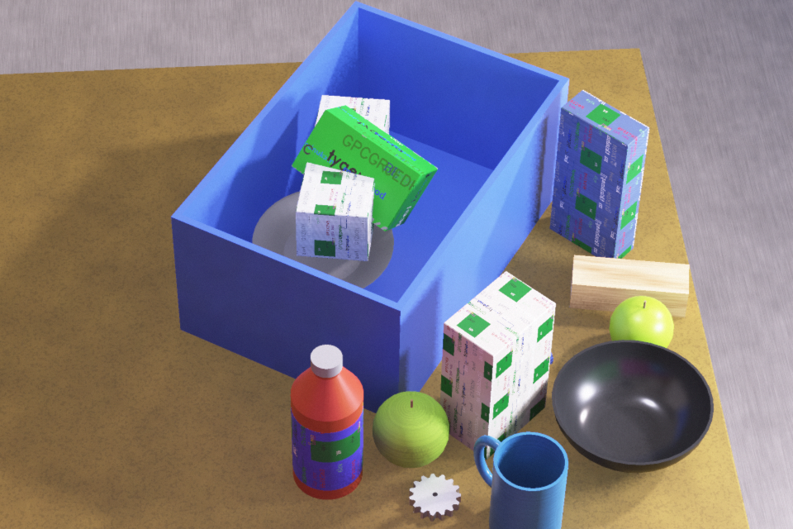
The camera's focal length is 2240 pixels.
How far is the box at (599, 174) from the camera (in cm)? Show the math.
Physical span ≈ 9.6 cm
Endpoints: (555, 168), (642, 180)
Span in pixels = √((642 − 555)² + (180 − 168)²) = 88 px
Depth = focal length × physical span ÷ span in pixels = 2240 × 9.6 ÷ 88 = 244.4 cm
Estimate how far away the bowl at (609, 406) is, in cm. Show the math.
Physical span ≈ 16.0 cm
Endpoints: (553, 406), (713, 406)
Span in pixels = 713 − 553 = 160 px
Depth = focal length × physical span ÷ span in pixels = 2240 × 16.0 ÷ 160 = 224.0 cm
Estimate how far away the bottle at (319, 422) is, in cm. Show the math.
Physical span ≈ 6.8 cm
Endpoints: (292, 422), (363, 422)
Span in pixels = 363 − 292 = 71 px
Depth = focal length × physical span ÷ span in pixels = 2240 × 6.8 ÷ 71 = 214.5 cm
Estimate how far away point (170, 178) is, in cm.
251.2
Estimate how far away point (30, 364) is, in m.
2.322
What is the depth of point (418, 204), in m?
2.486
